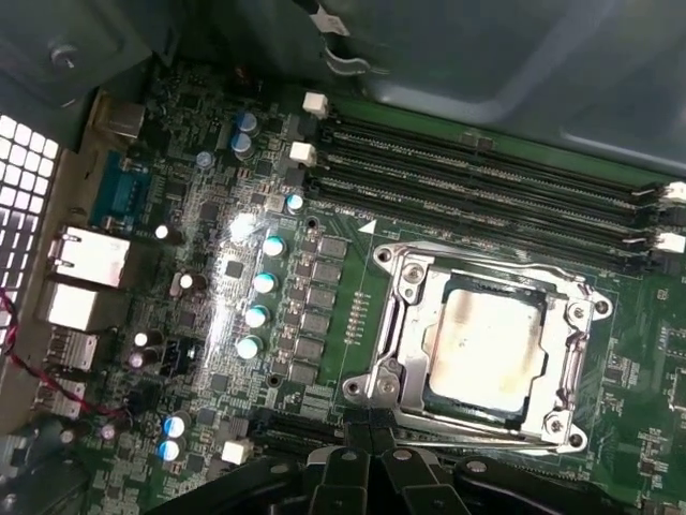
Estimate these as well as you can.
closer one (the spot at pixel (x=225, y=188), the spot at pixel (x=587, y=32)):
the spot at pixel (x=587, y=32)
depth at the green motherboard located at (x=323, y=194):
7.0 inches
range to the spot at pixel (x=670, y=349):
7.1 inches
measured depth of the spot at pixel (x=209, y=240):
7.0 inches
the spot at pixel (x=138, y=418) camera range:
6.8 inches
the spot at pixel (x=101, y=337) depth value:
6.4 inches
